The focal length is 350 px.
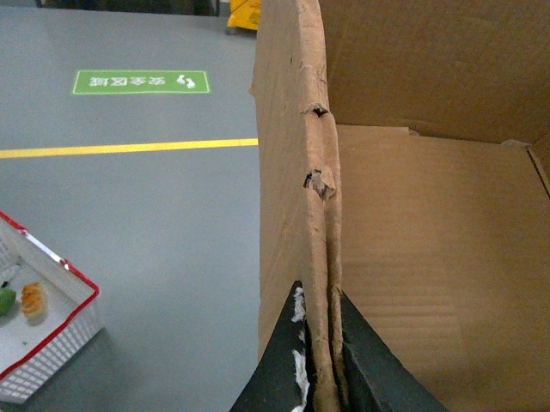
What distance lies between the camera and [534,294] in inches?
11.77

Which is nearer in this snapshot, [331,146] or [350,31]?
[331,146]

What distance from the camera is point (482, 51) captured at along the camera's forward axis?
270mm

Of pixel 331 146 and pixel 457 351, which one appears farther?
pixel 457 351

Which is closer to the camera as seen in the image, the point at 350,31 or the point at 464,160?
the point at 350,31

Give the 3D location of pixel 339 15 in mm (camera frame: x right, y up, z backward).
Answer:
(40, 141, -245)

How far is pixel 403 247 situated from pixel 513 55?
176 millimetres

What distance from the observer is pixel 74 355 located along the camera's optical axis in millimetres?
961

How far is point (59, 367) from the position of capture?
939mm

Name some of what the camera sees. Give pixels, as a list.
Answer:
- green floor sign [139, 81]

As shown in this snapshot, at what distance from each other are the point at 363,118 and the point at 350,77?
2.27 inches

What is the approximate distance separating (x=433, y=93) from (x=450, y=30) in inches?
2.46

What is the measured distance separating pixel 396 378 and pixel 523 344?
0.924 ft

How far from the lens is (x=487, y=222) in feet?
1.062

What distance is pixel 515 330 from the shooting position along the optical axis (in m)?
0.279

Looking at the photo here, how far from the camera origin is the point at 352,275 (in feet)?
0.913

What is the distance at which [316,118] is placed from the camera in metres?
0.097

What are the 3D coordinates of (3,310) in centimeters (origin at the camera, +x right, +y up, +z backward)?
(-73.9, -25.8, -91.4)
